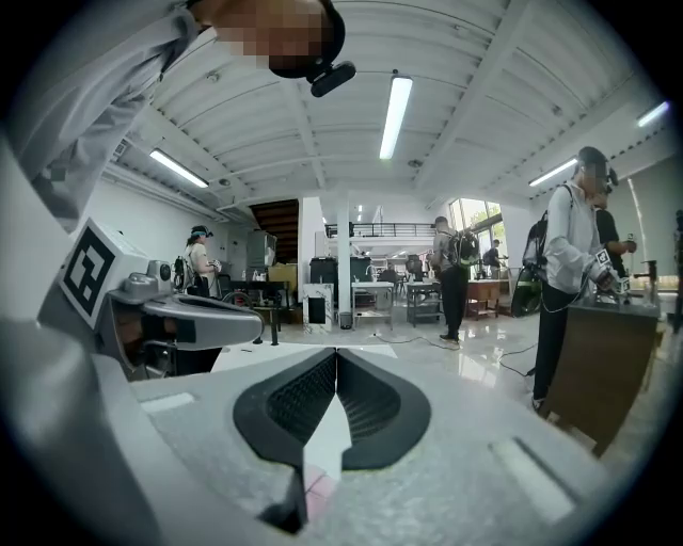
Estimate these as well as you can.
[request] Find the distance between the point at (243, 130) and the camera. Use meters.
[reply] around 1.57 m
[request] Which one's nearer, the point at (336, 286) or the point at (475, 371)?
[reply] the point at (475, 371)
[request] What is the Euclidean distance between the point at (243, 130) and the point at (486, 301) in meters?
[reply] around 5.12 m
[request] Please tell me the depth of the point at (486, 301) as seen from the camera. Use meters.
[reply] around 2.62 m
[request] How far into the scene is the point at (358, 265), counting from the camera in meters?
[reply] around 3.11 m
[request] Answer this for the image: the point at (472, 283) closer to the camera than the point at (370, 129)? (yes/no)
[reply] no
